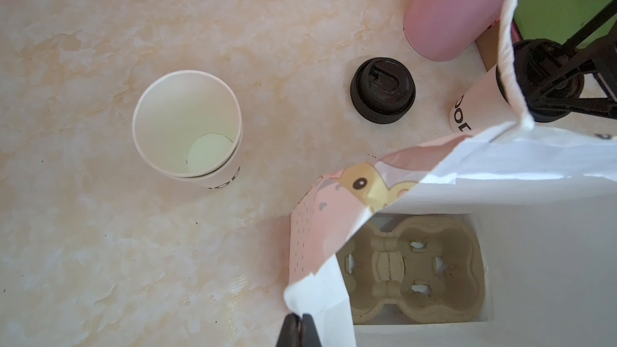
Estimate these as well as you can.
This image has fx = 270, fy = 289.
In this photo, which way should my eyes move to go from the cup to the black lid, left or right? Right
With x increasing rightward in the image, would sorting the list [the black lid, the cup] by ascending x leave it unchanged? No
